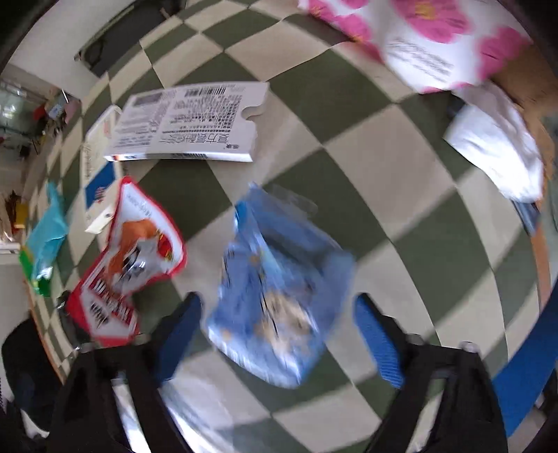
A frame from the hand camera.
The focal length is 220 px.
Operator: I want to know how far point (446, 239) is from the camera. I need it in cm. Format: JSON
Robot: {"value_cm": 12.2}
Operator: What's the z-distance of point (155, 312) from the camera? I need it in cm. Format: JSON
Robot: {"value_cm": 15.7}
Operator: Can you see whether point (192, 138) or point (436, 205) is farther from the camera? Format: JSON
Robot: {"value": "point (192, 138)"}
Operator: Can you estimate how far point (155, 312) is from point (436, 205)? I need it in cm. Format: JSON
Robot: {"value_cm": 23.8}
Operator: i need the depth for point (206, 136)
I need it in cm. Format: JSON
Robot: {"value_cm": 14.9}
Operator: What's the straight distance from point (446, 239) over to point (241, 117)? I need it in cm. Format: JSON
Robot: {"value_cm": 18.1}
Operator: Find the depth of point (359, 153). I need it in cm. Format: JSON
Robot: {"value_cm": 13.4}
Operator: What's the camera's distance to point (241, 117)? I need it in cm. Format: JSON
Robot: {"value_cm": 14.8}
